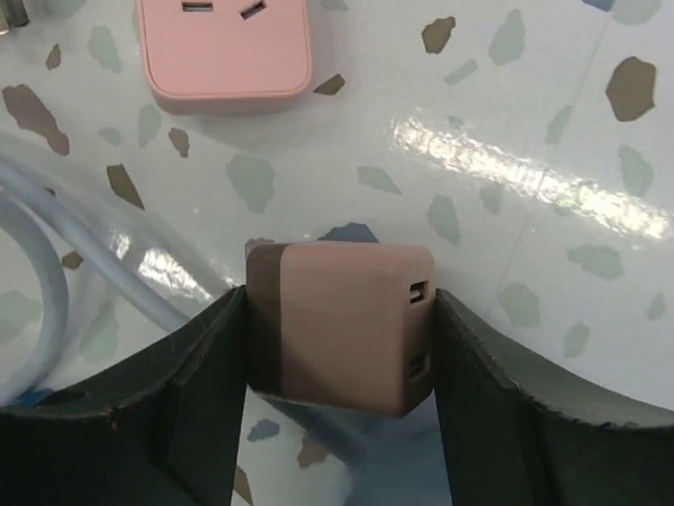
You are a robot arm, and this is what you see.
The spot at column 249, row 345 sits 133 millimeters from the camera.
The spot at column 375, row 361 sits 117 millimeters from the camera.
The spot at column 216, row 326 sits 112 millimeters from the camera.
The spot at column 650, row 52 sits 150 millimeters from the camera.
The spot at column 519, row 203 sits 158 millimeters from the camera.
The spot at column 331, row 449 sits 171 millimeters from the camera.
